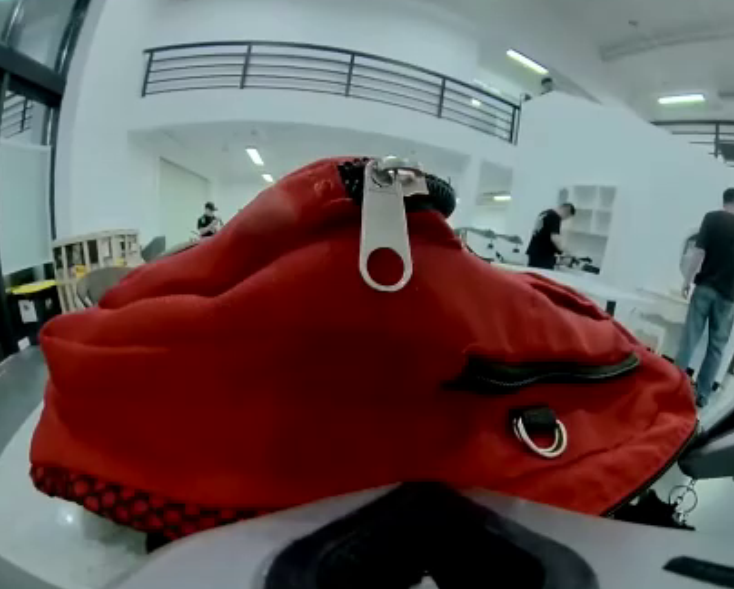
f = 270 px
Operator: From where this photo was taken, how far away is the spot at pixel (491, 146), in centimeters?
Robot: about 435.9 centimeters
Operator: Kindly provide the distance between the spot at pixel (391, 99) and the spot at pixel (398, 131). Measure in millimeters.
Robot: about 650 millimeters
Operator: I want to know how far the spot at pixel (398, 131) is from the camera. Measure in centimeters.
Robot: about 408.3 centimeters
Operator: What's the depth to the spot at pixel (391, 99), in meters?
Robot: about 4.132 meters
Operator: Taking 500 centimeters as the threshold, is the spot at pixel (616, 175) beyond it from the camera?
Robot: no
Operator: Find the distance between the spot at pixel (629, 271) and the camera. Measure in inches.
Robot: about 93.5 inches
